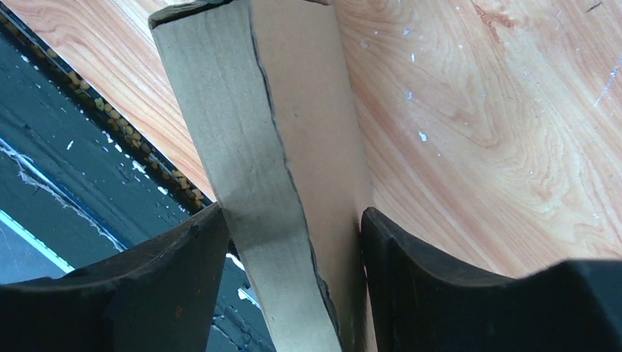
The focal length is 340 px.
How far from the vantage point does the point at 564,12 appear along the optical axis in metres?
0.171

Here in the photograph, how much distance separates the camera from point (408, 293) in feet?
0.237

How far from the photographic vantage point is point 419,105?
19.7 cm

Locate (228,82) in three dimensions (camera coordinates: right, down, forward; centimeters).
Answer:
(-2.4, -2.7, 9.6)

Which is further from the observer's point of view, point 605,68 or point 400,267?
point 605,68

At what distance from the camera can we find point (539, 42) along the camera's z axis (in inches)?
6.97

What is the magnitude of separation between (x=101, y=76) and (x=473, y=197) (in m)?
0.250

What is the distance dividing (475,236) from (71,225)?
0.298m

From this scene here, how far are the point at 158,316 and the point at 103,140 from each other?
19.9 cm

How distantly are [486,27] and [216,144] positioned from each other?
15.8cm

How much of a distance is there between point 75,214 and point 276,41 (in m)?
0.238

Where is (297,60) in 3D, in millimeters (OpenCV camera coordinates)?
(-5, -41, 118)

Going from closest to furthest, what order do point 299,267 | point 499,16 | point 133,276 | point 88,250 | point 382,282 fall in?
1. point 133,276
2. point 382,282
3. point 299,267
4. point 499,16
5. point 88,250

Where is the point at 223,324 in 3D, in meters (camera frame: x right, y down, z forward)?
(-0.073, 0.124, 0.281)

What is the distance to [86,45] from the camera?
20.5 cm

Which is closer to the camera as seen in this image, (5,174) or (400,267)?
(400,267)

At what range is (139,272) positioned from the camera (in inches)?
2.88

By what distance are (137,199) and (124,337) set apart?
0.206 meters

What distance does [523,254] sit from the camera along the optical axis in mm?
227

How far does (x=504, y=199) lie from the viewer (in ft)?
0.702

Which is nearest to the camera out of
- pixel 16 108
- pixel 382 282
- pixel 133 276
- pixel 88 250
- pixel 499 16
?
pixel 133 276

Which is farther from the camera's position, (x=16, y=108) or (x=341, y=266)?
(x=16, y=108)

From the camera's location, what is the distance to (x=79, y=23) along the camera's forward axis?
200 millimetres
